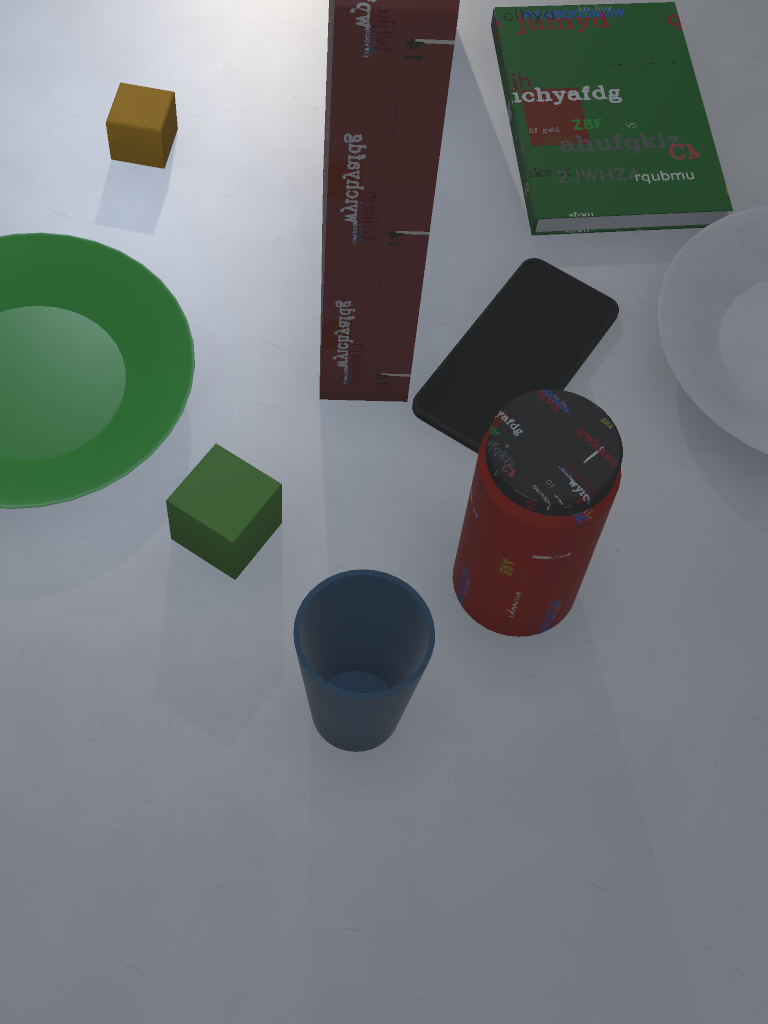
How far back from the lens is the jar seen at 536,510 in meters? Just the number.
Answer: 0.708
So which is further, the point at 722,666 or the point at 334,19?
Answer: point at 722,666
Estimate the camera's range to the box seen at 379,187. Use meters. Just the number.
Answer: 0.734
What is the Euclidean distance between the point at 585,964 and the block seen at 225,511 in meters? Just the number.
Answer: 0.300
how far is the box seen at 379,187 from the jar seen at 536,510 in real life
Use meters. Just the number.
Answer: 0.177
